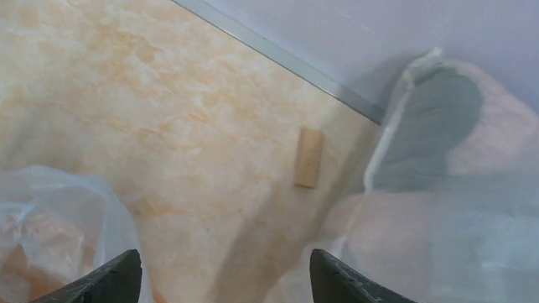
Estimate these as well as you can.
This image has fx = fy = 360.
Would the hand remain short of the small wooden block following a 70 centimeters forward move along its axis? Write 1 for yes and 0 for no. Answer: 0
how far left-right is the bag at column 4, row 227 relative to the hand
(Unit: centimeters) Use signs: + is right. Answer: -10.3
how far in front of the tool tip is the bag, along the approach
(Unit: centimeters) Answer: 2.0
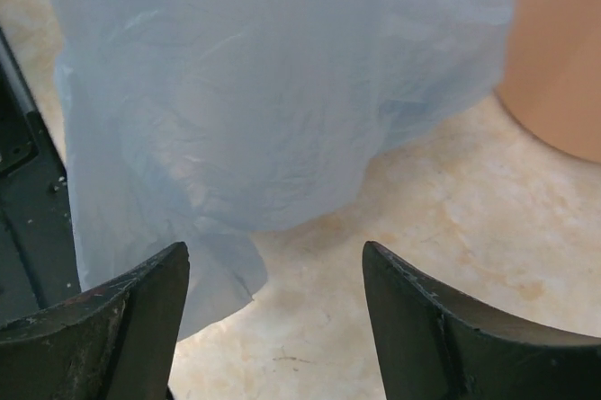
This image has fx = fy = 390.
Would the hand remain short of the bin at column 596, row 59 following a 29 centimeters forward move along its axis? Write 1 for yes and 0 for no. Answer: 0
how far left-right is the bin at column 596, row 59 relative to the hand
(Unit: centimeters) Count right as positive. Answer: 18.2
